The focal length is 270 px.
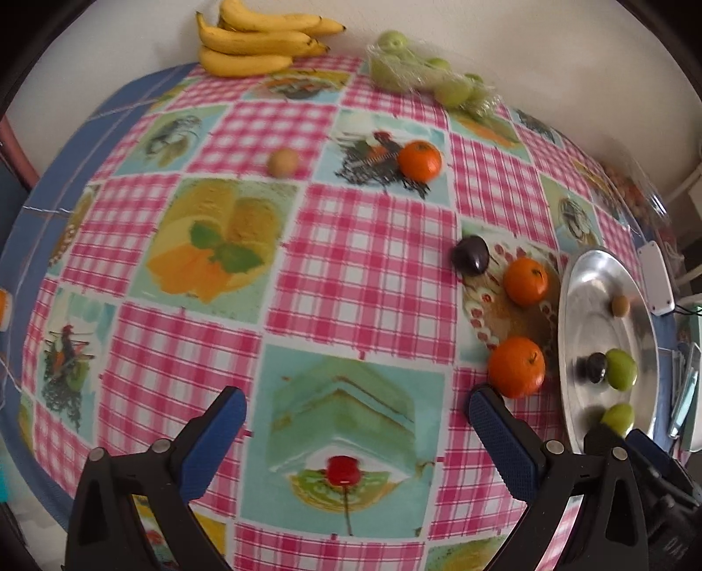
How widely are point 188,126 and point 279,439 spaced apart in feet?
1.06

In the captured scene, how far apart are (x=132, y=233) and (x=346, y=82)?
0.30m

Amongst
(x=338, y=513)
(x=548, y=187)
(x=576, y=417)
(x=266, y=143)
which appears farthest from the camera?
(x=548, y=187)

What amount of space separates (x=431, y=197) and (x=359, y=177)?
6.2 cm

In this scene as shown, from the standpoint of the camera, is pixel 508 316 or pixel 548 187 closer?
pixel 508 316

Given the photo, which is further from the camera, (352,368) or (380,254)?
(380,254)

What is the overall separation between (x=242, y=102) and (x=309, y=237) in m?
0.22

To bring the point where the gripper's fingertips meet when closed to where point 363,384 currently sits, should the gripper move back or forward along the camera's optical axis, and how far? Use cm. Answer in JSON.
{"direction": "forward", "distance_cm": 2.4}

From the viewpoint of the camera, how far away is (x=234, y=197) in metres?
0.18

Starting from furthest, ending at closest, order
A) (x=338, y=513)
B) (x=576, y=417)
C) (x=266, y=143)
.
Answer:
(x=266, y=143) → (x=576, y=417) → (x=338, y=513)

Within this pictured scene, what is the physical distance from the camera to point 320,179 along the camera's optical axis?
19.8 cm

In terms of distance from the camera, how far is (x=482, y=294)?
184 mm

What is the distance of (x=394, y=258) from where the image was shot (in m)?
0.18

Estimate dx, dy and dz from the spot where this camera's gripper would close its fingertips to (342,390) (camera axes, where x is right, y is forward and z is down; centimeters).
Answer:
(-0.7, 2.1, 1.3)

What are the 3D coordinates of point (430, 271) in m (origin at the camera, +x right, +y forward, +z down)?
(0.052, 0.184, -0.027)

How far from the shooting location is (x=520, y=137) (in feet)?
0.89

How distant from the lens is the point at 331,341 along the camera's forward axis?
160 millimetres

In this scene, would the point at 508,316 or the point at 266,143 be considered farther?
the point at 266,143

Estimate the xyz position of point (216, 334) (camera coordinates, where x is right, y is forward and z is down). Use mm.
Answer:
(-88, 153, 16)

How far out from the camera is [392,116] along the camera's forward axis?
9.25 inches

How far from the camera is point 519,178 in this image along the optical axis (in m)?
0.23

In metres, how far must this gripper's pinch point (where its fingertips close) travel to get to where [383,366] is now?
0.03

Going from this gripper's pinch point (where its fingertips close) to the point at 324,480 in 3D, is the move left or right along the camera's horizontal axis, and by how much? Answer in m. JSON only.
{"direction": "left", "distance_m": 0.018}

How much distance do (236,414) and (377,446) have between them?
3.44 inches

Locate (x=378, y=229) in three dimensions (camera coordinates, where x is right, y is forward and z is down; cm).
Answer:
(1.7, 18.9, -5.7)

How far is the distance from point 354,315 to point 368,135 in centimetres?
18.1

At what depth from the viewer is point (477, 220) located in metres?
0.20
